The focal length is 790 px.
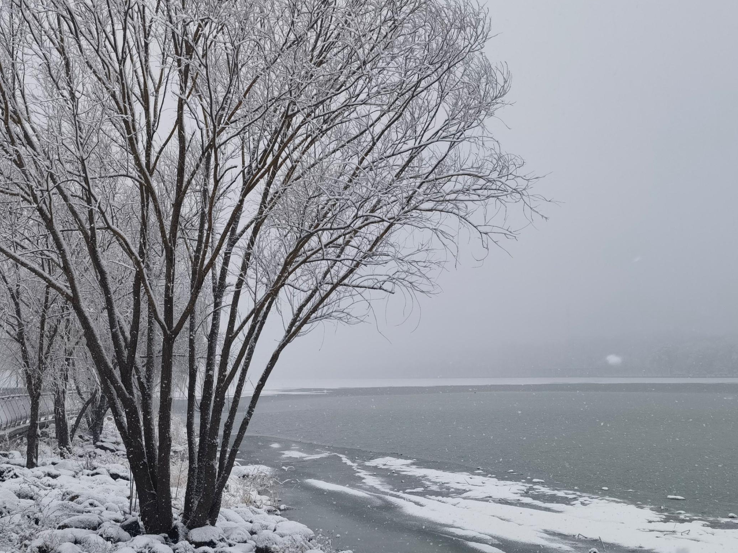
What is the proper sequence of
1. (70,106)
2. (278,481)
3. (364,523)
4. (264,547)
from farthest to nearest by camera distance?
(278,481) > (364,523) > (264,547) > (70,106)

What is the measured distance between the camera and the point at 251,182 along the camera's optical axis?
1011 cm

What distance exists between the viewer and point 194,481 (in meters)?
10.6

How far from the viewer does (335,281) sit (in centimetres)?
1104

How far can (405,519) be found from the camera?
20050 mm

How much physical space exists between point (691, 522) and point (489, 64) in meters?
15.3

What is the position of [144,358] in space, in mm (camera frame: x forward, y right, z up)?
(14141, -4147, -1513)

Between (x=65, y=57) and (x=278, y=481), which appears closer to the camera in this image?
(x=65, y=57)

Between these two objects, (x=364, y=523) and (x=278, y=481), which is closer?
(x=364, y=523)

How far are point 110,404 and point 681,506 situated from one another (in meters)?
19.3

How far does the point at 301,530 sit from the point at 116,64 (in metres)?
7.83

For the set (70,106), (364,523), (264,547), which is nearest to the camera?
(70,106)

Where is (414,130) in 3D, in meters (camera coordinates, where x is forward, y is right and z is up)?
(11.15, 0.60, 2.05)

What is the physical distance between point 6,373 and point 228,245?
1833 cm

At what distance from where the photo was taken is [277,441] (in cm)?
4604

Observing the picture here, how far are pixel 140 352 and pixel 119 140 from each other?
9841mm

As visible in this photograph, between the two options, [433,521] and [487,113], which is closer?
[487,113]

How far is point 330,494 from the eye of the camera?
2392 centimetres

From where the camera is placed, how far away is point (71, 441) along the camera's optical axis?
24.6m

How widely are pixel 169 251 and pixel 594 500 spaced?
63.6 feet

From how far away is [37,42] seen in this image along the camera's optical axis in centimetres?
915

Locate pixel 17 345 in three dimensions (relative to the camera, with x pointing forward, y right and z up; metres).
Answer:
(20.24, -9.51, -1.90)

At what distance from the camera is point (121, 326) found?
10621 mm
